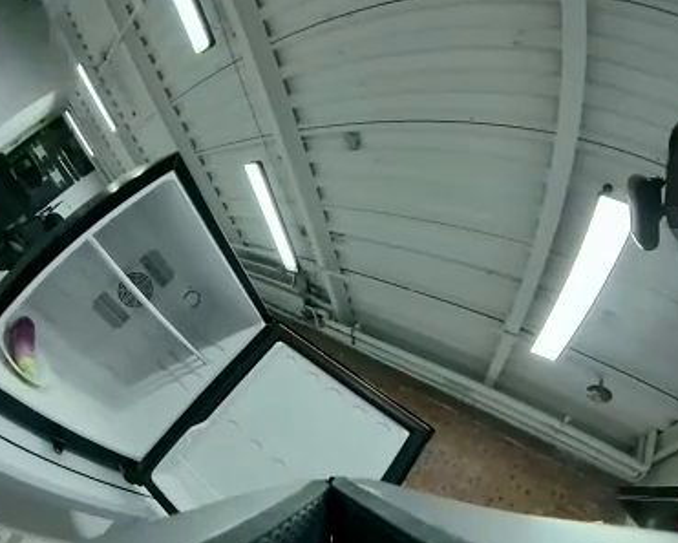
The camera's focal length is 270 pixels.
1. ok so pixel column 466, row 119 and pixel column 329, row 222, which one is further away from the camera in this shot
pixel column 329, row 222
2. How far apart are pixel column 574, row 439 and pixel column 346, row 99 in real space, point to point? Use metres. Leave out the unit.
3.4
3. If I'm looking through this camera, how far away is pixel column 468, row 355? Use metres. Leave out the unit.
2.7
